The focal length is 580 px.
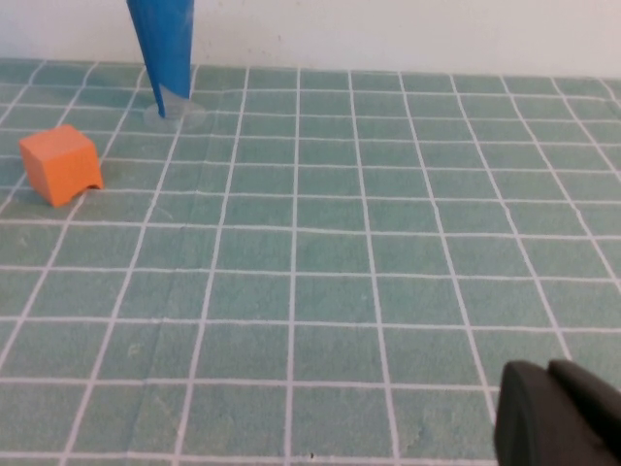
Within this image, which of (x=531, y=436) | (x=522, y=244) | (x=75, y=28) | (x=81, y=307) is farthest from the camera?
(x=75, y=28)

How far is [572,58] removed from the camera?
594 mm

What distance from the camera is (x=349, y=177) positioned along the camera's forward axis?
17.90 inches

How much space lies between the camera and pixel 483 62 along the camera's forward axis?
0.597 meters

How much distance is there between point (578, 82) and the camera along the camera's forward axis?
599mm

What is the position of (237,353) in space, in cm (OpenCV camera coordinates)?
(-3.6, 6.1, 31.7)

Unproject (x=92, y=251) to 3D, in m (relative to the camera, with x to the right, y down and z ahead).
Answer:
(-0.134, 0.007, 0.375)

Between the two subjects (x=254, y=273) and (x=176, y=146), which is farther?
(x=176, y=146)

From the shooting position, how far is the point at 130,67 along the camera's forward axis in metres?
0.583

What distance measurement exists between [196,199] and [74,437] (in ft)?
0.633

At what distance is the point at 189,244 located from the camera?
0.384 meters

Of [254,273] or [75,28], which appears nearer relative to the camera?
[254,273]

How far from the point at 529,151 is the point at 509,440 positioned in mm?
431

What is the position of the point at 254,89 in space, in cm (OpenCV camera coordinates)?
(-4.7, -14.4, 56.0)

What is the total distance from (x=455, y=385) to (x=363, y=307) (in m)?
0.070

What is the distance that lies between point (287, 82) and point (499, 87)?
0.685 feet

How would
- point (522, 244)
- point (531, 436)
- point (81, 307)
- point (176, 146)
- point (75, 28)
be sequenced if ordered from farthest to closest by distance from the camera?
point (75, 28) > point (176, 146) > point (522, 244) > point (81, 307) > point (531, 436)

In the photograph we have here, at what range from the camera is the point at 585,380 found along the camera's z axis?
0.102m

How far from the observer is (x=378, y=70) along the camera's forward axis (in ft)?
1.970

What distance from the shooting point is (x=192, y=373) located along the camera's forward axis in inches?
12.04

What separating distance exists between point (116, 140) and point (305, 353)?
264 millimetres

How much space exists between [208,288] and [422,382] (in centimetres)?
13.6

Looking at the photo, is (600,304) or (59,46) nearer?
(600,304)
